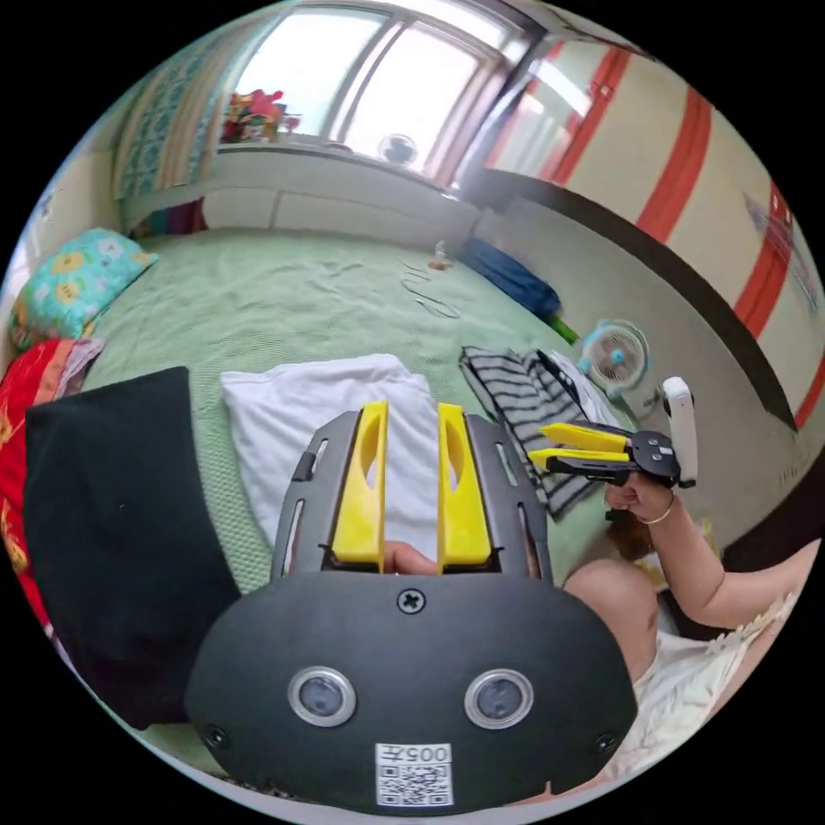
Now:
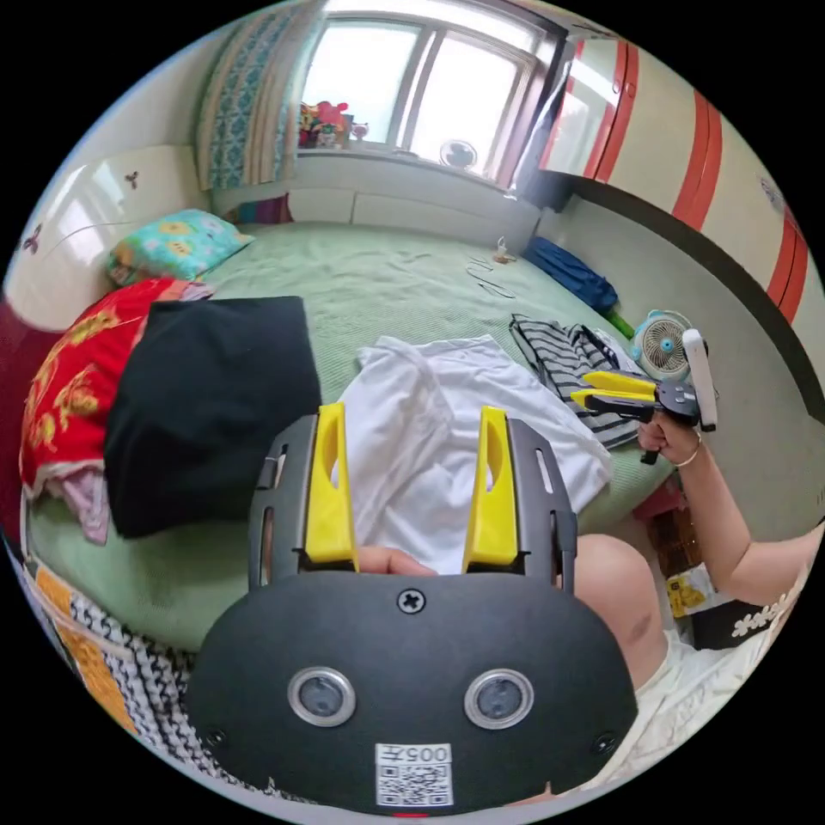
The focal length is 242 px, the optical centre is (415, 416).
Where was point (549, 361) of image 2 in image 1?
[510, 409]
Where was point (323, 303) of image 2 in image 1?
[222, 359]
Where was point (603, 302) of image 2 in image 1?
[545, 307]
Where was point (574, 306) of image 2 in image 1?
[519, 317]
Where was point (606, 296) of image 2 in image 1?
[548, 301]
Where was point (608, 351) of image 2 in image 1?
[565, 378]
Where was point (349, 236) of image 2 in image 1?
[266, 246]
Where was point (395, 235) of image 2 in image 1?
[320, 242]
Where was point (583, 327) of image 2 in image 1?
[538, 354]
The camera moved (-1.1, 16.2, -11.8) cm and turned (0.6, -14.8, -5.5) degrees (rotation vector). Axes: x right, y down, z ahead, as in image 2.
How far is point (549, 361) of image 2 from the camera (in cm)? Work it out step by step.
Same point in image 1: (510, 409)
Lens distortion: too large to triangulate
Depth by eye ≈ 56.5 cm
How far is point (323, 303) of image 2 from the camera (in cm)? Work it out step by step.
Same point in image 1: (222, 359)
Lens distortion: too large to triangulate
Depth by eye ≈ 57.3 cm
